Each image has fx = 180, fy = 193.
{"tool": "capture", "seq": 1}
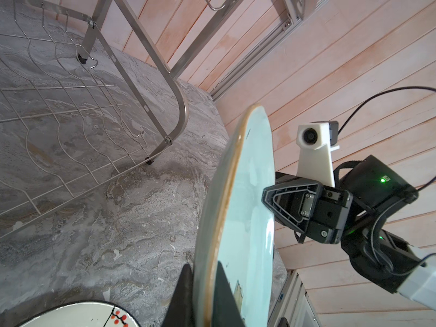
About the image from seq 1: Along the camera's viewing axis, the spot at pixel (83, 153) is 27.3 cm out.
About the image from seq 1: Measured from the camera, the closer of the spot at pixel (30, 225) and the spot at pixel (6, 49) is the spot at pixel (30, 225).
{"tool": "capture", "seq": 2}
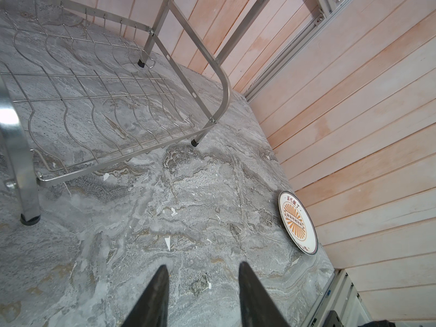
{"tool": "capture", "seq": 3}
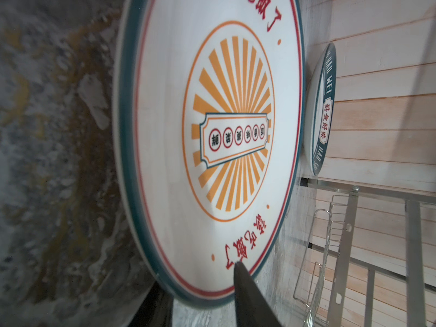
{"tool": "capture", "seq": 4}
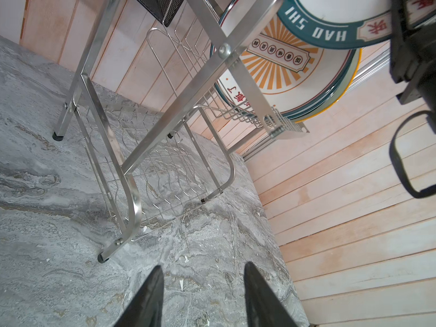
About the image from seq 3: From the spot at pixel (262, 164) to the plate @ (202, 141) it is 8.9 cm.
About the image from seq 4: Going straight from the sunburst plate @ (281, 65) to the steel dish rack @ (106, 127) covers 25.8 cm.
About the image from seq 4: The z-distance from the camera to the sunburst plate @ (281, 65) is 27.4 cm.
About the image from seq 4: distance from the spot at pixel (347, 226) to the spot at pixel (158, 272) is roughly 81.7 cm
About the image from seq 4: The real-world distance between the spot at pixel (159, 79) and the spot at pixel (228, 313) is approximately 59.6 cm.
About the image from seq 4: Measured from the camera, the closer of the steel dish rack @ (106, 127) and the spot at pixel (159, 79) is the steel dish rack @ (106, 127).
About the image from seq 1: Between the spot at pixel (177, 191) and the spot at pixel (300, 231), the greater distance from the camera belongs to the spot at pixel (177, 191).
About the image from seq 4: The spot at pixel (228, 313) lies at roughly 41.9 cm from the camera.
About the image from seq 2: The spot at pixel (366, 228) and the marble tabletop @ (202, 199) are 55.7 cm apart.
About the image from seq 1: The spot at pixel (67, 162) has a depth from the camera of 25.2 cm.
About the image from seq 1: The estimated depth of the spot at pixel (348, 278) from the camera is 59.6 cm.
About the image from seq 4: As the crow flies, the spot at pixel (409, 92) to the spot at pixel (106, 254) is 42.1 cm.
